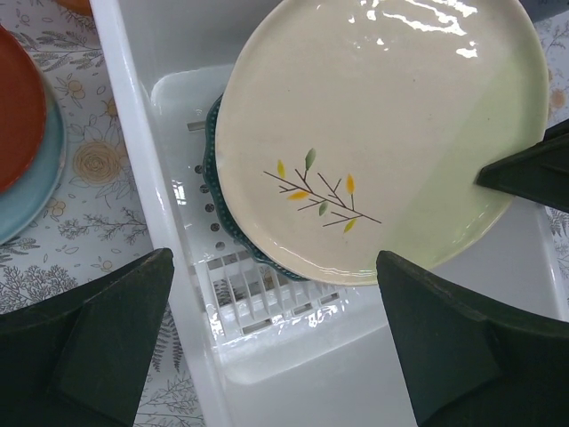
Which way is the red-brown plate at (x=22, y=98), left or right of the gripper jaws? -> left
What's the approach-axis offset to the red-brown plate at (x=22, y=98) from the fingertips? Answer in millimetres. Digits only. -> 173
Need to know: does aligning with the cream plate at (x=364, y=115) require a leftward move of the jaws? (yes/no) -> No
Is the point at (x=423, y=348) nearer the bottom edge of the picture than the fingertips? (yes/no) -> Yes
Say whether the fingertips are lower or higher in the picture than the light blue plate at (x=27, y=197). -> Lower
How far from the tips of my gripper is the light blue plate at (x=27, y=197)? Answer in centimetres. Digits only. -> 25.2
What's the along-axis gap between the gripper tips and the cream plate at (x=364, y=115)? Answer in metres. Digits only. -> 0.108
